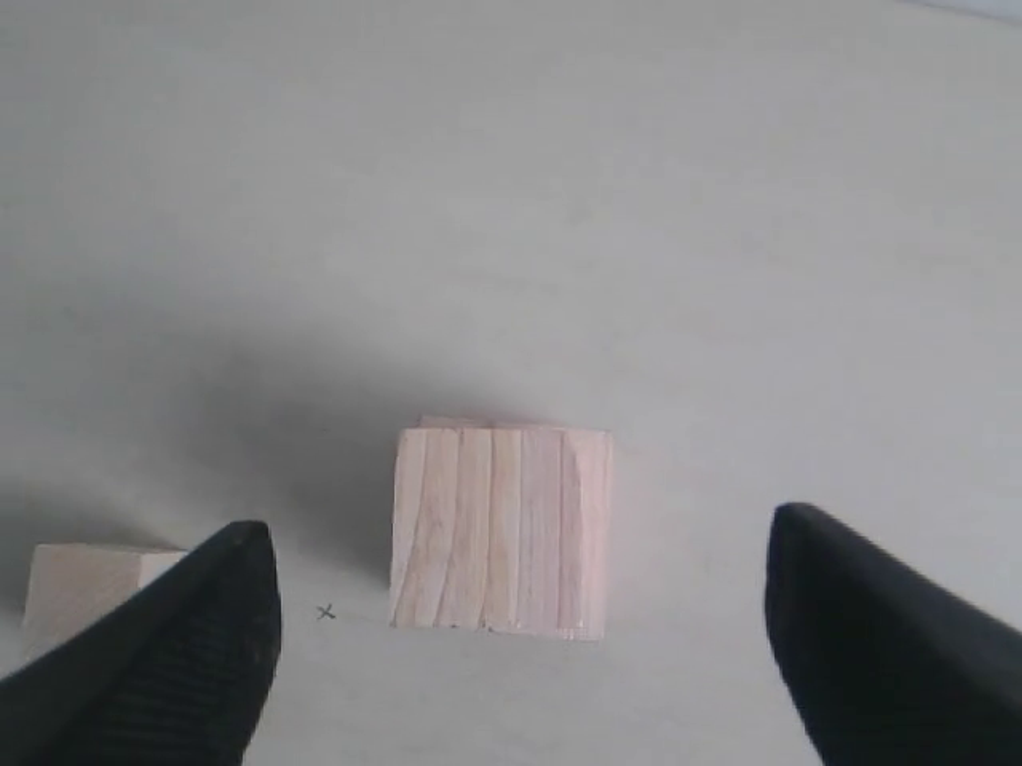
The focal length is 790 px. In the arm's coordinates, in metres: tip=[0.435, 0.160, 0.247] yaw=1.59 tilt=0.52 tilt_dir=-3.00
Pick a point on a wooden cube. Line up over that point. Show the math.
Wooden cube: pixel (502, 506)
Going straight down, the gripper lands at: (534, 526)
Error right in the image: about -0.010 m
Error up in the image: about 0.005 m
Image right, in the arm's axes = (cos(yaw), sin(yaw)) = (cos(1.59), sin(1.59)) = (-0.019, 1.000)
Image up, in the arm's axes = (-sin(yaw), cos(yaw)) = (-1.000, -0.019)
Move = error right * image right + error up * image up = -0.010 * (-0.019, 1.000) + 0.005 * (-1.000, -0.019) = (-0.005, -0.010) m
New position = tip + move = (0.435, 0.160) + (-0.005, -0.010) = (0.430, 0.150) m
Distance to move = sqrt((-0.005)^2 + (-0.010)^2) = 0.011 m
Lined up already (within 0.02 m)? 0.011 < 0.02, so yes
